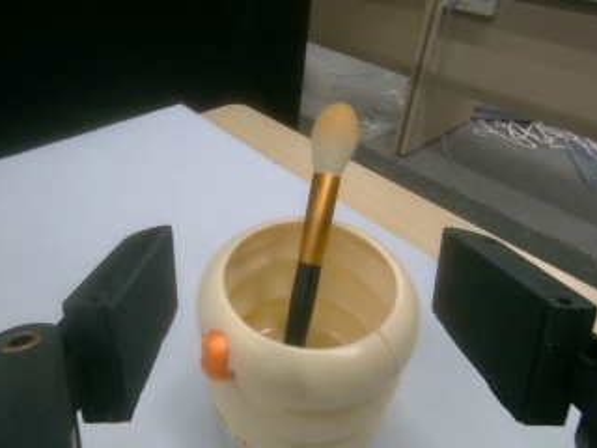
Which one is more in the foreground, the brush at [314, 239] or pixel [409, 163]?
Looks like the brush at [314, 239].
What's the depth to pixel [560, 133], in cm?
The depth is 208.1 centimetres.
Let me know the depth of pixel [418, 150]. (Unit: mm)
Roughly 1842 millimetres from the viewpoint.
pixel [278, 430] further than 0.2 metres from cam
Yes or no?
no
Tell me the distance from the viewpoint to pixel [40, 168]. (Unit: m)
0.401 metres, roughly.
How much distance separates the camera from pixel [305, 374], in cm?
Roughly 15.2 centimetres from the viewpoint.
